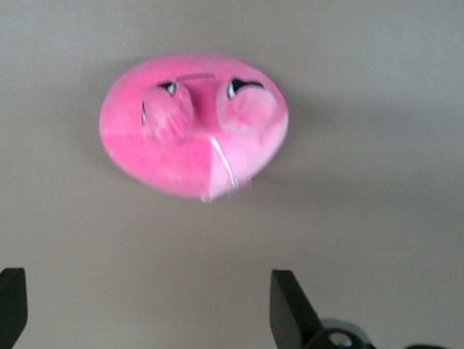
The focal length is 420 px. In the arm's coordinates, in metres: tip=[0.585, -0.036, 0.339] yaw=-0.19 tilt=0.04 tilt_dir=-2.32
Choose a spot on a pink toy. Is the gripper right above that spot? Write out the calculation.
Pink toy: pixel (194, 122)
Spot straight below the gripper: (168, 174)
Gap right in the picture ~ 0.023 m
Gap up in the picture ~ 0.051 m
Picture right, in the arm's axes = (cos(yaw), sin(yaw)) = (cos(-0.19), sin(-0.19)) = (0.982, -0.189)
Picture up, in the arm's axes = (-sin(yaw), cos(yaw)) = (0.189, 0.982)
Move = gap right * picture right + gap up * picture up = 0.023 * (0.982, -0.189) + 0.051 * (0.189, 0.982) = (0.032, 0.046) m
Target = tip + move = (0.585, -0.036) + (0.032, 0.046) = (0.617, 0.010) m
Distance to move = sqrt(0.032**2 + 0.046**2) = 0.056 m
Lined up (within 0.02 m)? 0.056 >= 0.02, so no
